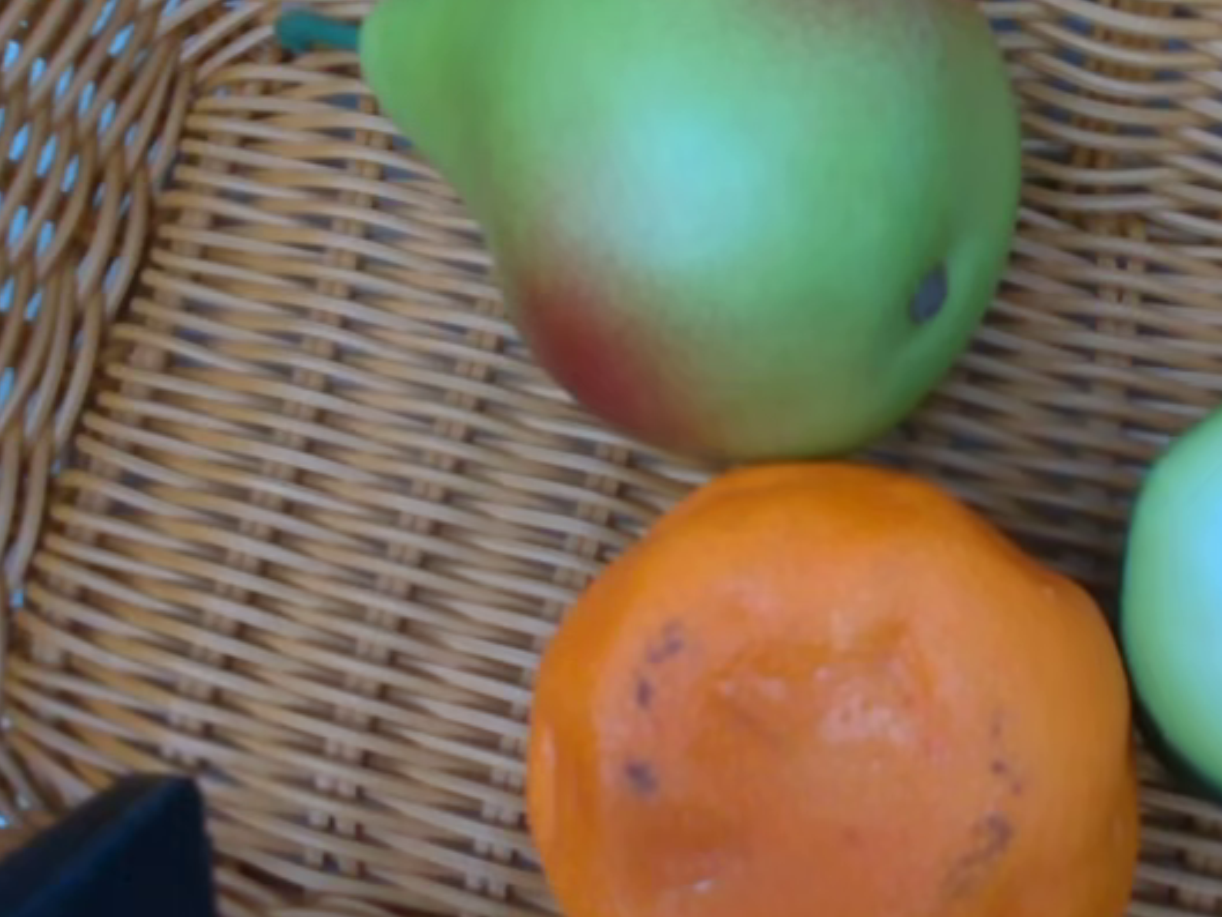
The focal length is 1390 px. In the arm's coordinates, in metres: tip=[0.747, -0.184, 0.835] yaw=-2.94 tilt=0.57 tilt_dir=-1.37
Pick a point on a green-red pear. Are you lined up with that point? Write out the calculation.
Green-red pear: pixel (714, 181)
Where the gripper would land: (767, 826)
Error right in the picture ≈ -0.006 m
Error up in the picture ≈ 0.066 m
Picture right, in the arm's axes = (cos(yaw), sin(yaw)) = (cos(-2.94), sin(-2.94)) = (-0.980, -0.200)
Picture up, in the arm's axes = (-sin(yaw), cos(yaw)) = (0.200, -0.980)
Move = error right × picture right + error up × picture up = -0.006 × (-0.980, -0.200) + 0.066 × (0.200, -0.980) = (0.019, -0.063) m
Target = tip + move = (0.747, -0.184) + (0.019, -0.063) = (0.766, -0.247) m
Length of the move = √(0.019² + (-0.063)²) = 0.066 m
Lined up (within 0.02 m)? 0.066 ≥ 0.02, so no
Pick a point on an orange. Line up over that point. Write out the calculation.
Orange: pixel (835, 742)
Where the gripper would land: (767, 826)
Error right in the picture ≈ 0.007 m
Error up in the picture ≈ 0.009 m
Picture right, in the arm's axes = (cos(yaw), sin(yaw)) = (cos(-2.94), sin(-2.94)) = (-0.980, -0.200)
Picture up, in the arm's axes = (-sin(yaw), cos(yaw)) = (0.200, -0.980)
Move = error right × picture right + error up × picture up = 0.007 × (-0.980, -0.200) + 0.009 × (0.200, -0.980) = (-0.005, -0.010) m
Target = tip + move = (0.747, -0.184) + (-0.005, -0.010) = (0.742, -0.194) m
Length of the move = √((-0.005)² + (-0.010)²) = 0.011 m
Lined up before moving (within 0.02 m)? 0.011 < 0.02, so yes
